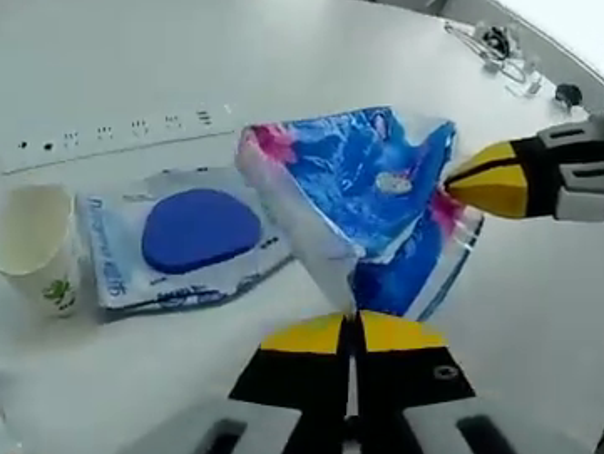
### Need the closer of the white power strip at pixel 116,136 and the point at 213,327 to the camera.
When the white power strip at pixel 116,136 and the point at 213,327 are compared by distance to the camera, the closer is the point at 213,327.

### How far into the scene is the wet wipes pack at pixel 183,242, counting from the camera?
The wet wipes pack at pixel 183,242 is at a depth of 28.9 cm.

### How far apart are the point at 566,198 and the blue tissue pack at pixel 367,188 in real space, point to point?
The distance separating the point at 566,198 and the blue tissue pack at pixel 367,188 is roughly 11.5 cm.

### The point at 370,263 nearer to the lens than the point at 404,178? (yes/no)
Yes

### Which is the more faraway one, the point at 338,44 or the blue tissue pack at pixel 367,188?
In this photo, of the point at 338,44 and the blue tissue pack at pixel 367,188, the more distant one is the point at 338,44.

### What's the extra depth of the point at 74,113 beyond the point at 566,198?
The camera's distance to the point at 74,113 is greater than its distance to the point at 566,198 by 19.6 cm.

### Looking at this photo, what's the depth of the point at 129,252?
Seen from the camera, the point at 129,252 lies at a depth of 26.9 cm.

### Estimate the distance that separates the wet wipes pack at pixel 183,242 and the point at 213,327.
From the wet wipes pack at pixel 183,242 to the point at 213,327 it is 7.6 cm.

